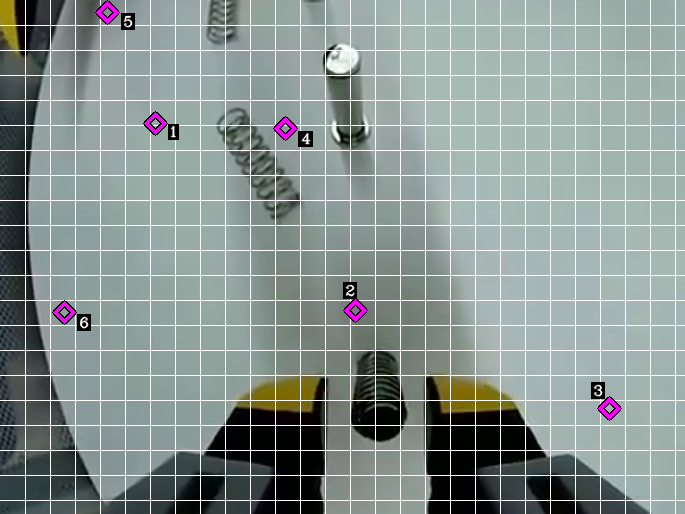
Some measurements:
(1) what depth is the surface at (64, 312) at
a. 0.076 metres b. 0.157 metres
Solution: b. 0.157 metres
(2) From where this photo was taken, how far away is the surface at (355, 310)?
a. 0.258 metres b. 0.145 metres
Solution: b. 0.145 metres
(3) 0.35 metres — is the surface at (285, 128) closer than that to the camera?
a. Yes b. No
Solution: a. Yes
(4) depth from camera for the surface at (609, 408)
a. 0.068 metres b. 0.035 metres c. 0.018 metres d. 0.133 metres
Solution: d. 0.133 metres
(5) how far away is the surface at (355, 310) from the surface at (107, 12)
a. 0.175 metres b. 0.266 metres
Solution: b. 0.266 metres
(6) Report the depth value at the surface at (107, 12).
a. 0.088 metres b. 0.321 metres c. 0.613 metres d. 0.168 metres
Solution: d. 0.168 metres
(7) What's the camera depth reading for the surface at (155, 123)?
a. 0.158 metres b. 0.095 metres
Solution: a. 0.158 metres
